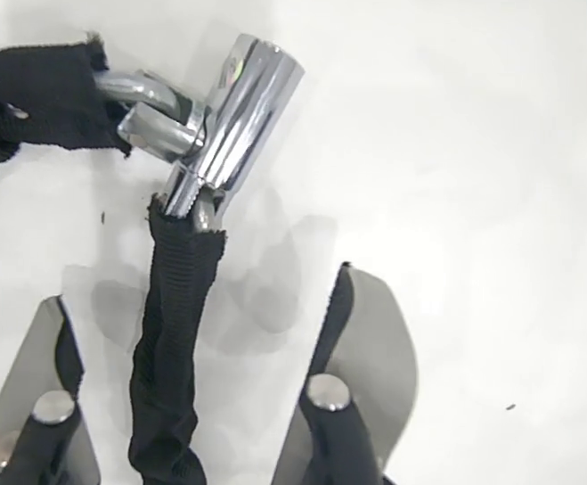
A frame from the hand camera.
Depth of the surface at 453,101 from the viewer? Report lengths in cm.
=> About 13.8 centimeters.
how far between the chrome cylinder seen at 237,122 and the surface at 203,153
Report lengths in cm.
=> About 1.2 centimeters.
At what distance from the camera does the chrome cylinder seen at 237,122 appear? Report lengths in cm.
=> About 11.3 centimeters.
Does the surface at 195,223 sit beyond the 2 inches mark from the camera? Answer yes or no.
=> Yes.
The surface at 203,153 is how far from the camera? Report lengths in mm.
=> About 113 millimeters.
